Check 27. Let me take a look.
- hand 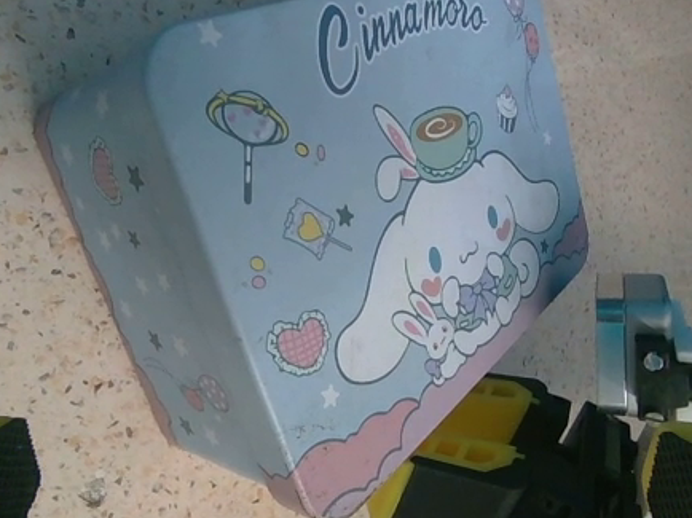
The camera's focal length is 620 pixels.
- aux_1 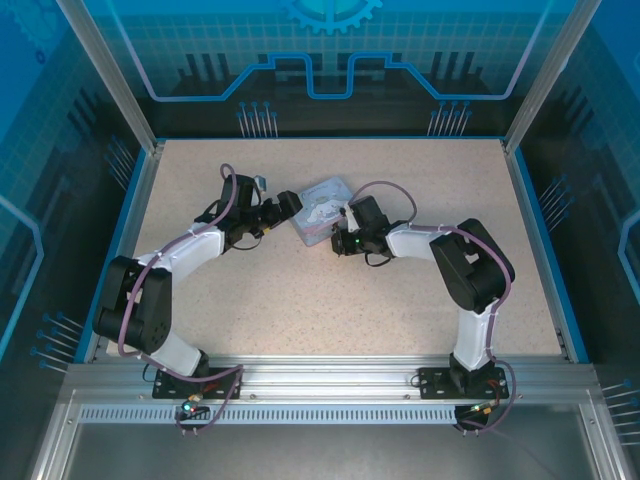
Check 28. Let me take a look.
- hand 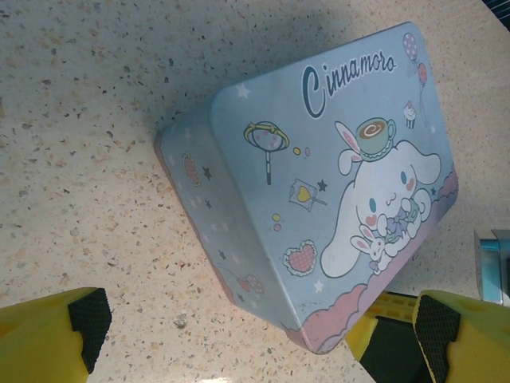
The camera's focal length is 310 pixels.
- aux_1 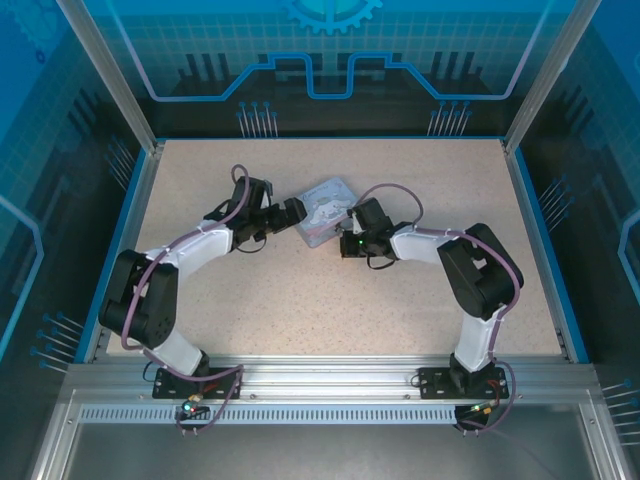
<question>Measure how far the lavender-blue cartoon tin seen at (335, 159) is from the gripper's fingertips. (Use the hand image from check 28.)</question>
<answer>around 8.5 cm</answer>
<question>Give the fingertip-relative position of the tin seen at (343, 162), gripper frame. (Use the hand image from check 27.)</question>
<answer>right: 0.2 cm, up: 1.3 cm, forward: 8.6 cm</answer>
